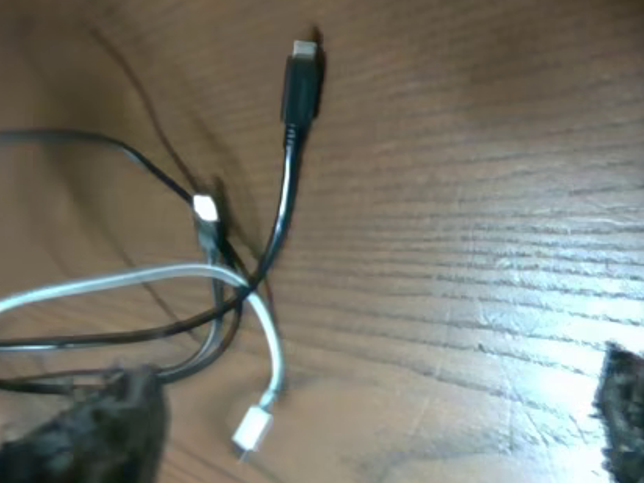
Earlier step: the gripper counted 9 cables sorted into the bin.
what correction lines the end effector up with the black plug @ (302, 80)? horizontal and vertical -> left 0.022 metres; up 0.047 metres
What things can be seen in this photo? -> Black cables, a white cable, a wood-grain surface, dark gripper tips
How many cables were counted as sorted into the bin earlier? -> Earlier, 9 cables were counted as sorted into the bin.
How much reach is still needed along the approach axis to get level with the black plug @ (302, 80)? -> 0.100 metres
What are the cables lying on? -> The cables are lying on a brown wood-grain surface.
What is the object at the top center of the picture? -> A black cable connector
